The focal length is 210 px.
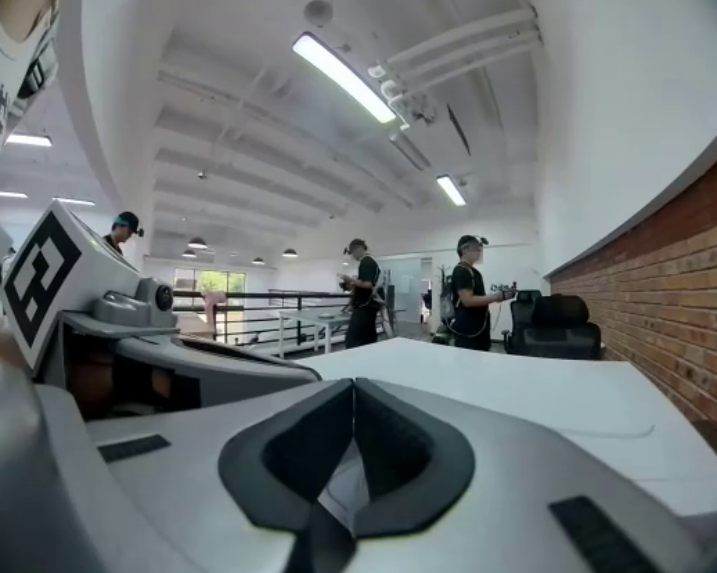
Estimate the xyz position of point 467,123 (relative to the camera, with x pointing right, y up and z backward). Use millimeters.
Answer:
(1379, 2033, -2032)

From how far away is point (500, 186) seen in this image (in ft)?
10.92

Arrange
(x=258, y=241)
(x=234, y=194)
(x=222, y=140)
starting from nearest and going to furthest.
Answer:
1. (x=222, y=140)
2. (x=234, y=194)
3. (x=258, y=241)

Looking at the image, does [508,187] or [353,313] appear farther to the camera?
[508,187]

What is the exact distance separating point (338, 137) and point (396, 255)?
124.59 inches

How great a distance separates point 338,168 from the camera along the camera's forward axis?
3773 millimetres

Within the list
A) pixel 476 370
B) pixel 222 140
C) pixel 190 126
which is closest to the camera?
pixel 476 370

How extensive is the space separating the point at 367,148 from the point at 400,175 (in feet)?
3.50

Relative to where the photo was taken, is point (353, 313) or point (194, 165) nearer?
point (353, 313)

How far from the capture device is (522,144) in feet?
6.79

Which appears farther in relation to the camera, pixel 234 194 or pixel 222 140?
pixel 234 194

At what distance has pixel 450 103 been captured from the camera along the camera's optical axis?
1.77 m

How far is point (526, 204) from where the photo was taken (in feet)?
11.45

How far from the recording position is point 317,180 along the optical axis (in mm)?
4053

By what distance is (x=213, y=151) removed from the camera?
2.88 m

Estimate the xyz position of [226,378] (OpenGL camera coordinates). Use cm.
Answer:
(-6.0, -4.3, -8.2)

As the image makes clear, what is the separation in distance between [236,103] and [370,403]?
10.765ft

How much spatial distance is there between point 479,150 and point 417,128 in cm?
137.0

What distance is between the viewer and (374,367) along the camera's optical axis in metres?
0.28

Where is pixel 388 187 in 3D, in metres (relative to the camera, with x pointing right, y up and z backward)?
(0.651, 2.143, -4.221)

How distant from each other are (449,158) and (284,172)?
3164 millimetres

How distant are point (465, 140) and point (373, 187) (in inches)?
105.20

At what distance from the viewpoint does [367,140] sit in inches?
114.03
